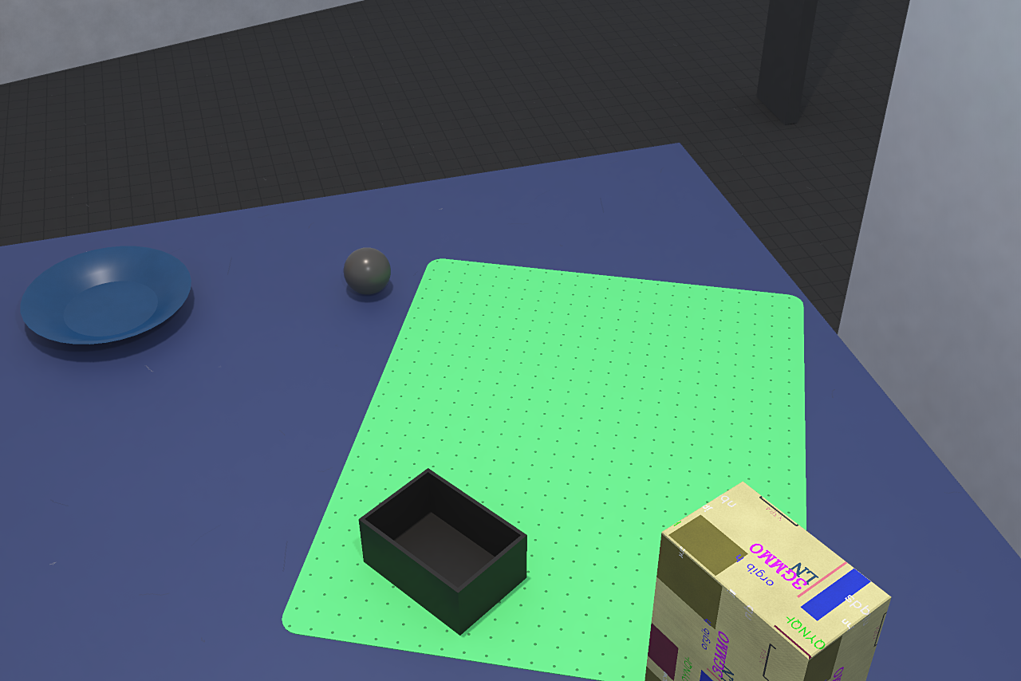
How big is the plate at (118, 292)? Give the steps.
Physical size ≈ 14.6 cm
Endpoints: (21, 311), (190, 278)
Apparent size = √((190 - 21)² + (311 - 278)²) = 172 px
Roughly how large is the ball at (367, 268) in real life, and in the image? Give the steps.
Physical size ≈ 4.1 cm
Endpoints: (367, 247), (367, 293)
Apparent size = 293 - 247 = 46 px
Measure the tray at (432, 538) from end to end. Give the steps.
Physical size ≈ 10.7 cm
Endpoints: (383, 501), (506, 595)
Apparent size = √((506 - 383)² + (595 - 501)²) = 155 px
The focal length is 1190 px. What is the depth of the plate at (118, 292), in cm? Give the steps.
Depth = focal length × physical size / apparent size = 1190 × 14.6 / 172 = 101.0 cm
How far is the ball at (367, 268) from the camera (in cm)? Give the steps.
Depth = focal length × physical size / apparent size = 1190 × 4.1 / 46 = 106.1 cm
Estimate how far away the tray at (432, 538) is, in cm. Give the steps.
Depth = focal length × physical size / apparent size = 1190 × 10.7 / 155 = 82.1 cm
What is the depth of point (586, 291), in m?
1.087
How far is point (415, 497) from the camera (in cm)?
84.7
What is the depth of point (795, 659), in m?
0.582
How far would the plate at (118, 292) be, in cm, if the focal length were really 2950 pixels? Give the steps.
Depth = focal length × physical size / apparent size = 2950 × 14.6 / 172 = 250.4 cm
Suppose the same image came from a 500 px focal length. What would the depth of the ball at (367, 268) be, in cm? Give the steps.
Depth = focal length × physical size / apparent size = 500 × 4.1 / 46 = 44.6 cm
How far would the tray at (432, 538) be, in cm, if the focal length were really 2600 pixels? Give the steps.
Depth = focal length × physical size / apparent size = 2600 × 10.7 / 155 = 179.5 cm
